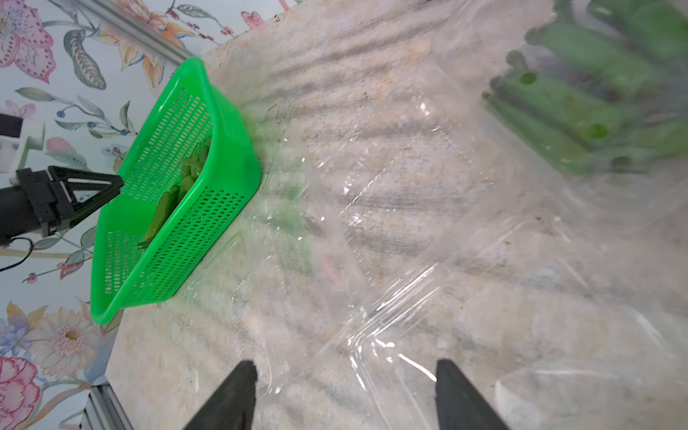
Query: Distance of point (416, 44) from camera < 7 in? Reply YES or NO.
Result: NO
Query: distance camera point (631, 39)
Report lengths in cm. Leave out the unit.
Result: 17.4
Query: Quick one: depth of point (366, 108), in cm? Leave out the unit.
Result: 33.8
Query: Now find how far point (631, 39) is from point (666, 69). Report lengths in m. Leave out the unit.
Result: 0.026
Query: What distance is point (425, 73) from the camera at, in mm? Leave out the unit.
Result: 300
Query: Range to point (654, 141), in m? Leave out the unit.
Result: 0.164
